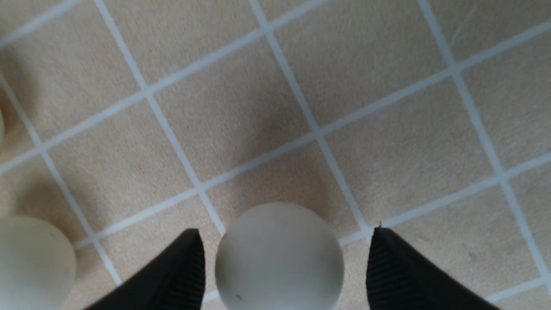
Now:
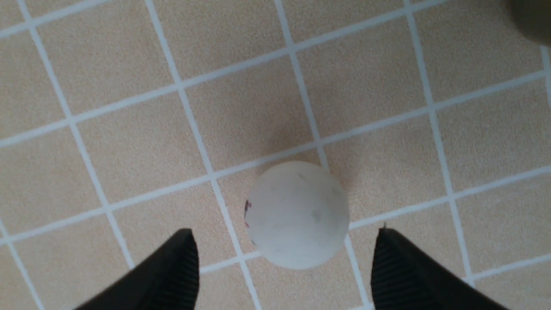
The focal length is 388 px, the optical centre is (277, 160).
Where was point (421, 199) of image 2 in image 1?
[109, 97]
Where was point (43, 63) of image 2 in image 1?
out of view
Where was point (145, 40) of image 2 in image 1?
out of view
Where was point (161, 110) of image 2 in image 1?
out of view
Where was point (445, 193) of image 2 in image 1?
[134, 86]
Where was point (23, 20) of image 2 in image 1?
out of view
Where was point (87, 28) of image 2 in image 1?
out of view
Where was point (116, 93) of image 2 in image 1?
out of view
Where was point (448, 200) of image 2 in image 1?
[140, 94]
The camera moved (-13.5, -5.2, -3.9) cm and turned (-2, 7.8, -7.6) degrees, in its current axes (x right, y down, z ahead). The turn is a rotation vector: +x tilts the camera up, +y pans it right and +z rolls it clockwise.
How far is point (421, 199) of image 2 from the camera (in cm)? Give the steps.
Match in image 1: (109, 97)
Lens distortion: small
With the camera's turn undone = (109, 97) rotated by (2, -7.8, 7.6) degrees = (52, 51)
Disparity in x = 52 - 421 = -369 px
Pixels from centre = 52 - 277 = -225 px
Depth = (focal length * move right - pixels from centre * move ahead) / disparity = (388 * (-13.5) - (-225) * (-3.9)) / (-369) = (-5238 - 877.5) / (-369) = -6115.5 / (-369) = 16.6 cm
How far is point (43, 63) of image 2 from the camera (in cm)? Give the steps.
Match in image 1: out of view, so can't triangulate
Depth by eye ~ 15.6 cm
